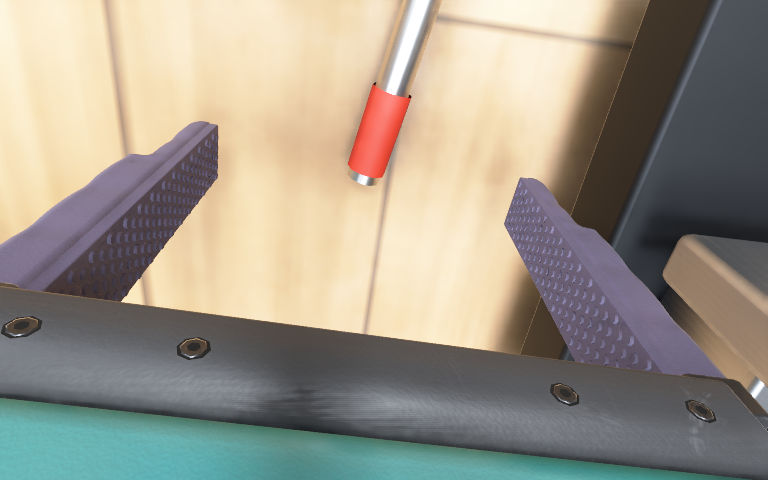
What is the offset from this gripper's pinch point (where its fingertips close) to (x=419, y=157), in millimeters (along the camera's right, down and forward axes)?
(24, -14, 33)

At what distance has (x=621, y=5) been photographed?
20.7 cm

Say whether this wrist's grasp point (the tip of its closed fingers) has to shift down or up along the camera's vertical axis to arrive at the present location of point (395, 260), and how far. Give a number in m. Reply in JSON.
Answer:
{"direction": "down", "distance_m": 0.039}

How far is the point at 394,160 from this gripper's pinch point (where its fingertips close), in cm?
3.8

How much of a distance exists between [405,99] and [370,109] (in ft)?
0.053

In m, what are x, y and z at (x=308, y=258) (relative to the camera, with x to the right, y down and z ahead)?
(-0.043, 0.010, 0.267)

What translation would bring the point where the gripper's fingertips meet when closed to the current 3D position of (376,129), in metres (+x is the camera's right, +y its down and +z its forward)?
(0.003, -0.023, 0.008)

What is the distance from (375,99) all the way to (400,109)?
1.2 cm

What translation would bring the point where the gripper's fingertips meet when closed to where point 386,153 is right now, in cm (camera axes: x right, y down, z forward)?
(0.7, -1.3, 1.6)

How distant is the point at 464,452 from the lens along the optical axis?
63 millimetres

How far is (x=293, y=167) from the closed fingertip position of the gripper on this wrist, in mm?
53

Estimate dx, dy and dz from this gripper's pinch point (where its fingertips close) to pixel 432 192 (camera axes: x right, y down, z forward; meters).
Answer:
(0.032, 0.002, 0.043)

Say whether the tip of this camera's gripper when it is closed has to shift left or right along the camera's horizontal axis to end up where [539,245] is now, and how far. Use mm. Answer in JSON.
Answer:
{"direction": "right", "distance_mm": 64}

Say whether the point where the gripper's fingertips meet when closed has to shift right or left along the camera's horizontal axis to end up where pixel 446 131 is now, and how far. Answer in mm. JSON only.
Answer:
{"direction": "right", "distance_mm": 37}

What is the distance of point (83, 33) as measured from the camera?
208 millimetres

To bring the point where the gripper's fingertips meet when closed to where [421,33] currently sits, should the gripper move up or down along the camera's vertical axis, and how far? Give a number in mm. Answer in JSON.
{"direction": "up", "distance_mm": 59}

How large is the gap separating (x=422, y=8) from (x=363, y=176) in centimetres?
7.7

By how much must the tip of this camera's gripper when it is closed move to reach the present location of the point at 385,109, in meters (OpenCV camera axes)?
(0.007, -0.031, 0.004)

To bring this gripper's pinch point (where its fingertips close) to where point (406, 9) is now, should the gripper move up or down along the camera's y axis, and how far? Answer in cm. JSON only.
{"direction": "up", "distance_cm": 6.7}

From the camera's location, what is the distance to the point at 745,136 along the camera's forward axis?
0.167 metres
